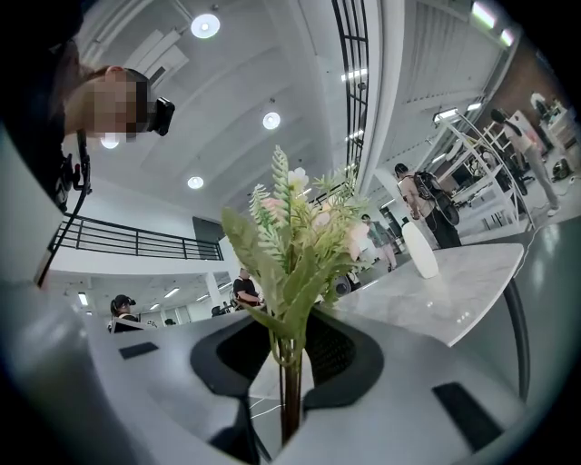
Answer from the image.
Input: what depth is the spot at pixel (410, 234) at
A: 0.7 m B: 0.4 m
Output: B
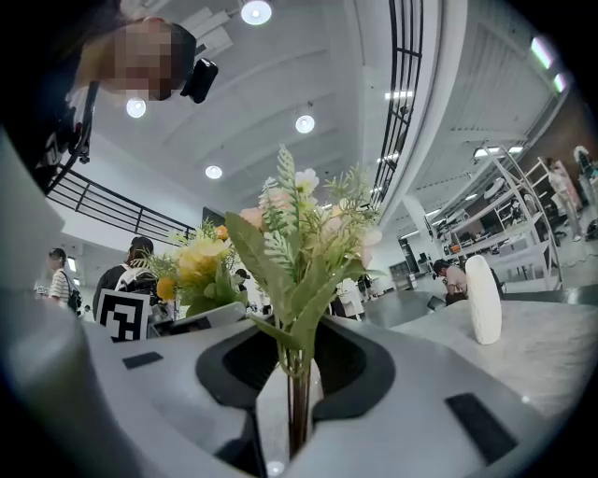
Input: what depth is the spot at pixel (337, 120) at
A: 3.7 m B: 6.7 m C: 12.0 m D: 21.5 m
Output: A
